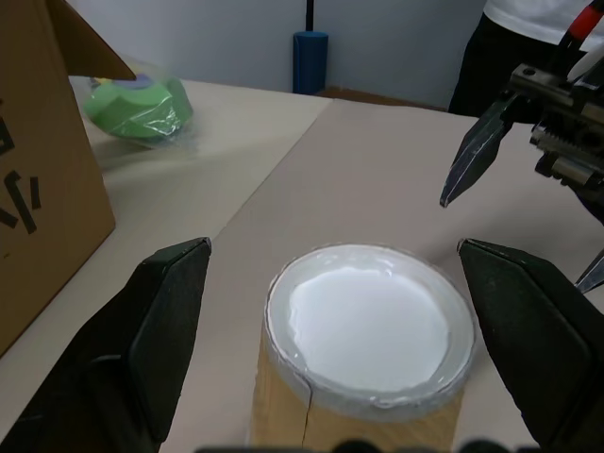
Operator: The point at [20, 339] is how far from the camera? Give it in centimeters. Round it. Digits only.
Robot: 28
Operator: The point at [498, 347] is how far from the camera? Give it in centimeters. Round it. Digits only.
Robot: 8
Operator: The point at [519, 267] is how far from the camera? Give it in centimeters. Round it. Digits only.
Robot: 8
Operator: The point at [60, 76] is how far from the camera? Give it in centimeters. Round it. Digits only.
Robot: 29
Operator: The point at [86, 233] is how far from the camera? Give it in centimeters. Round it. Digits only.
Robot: 34
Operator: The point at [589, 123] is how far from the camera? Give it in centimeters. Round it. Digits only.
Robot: 16
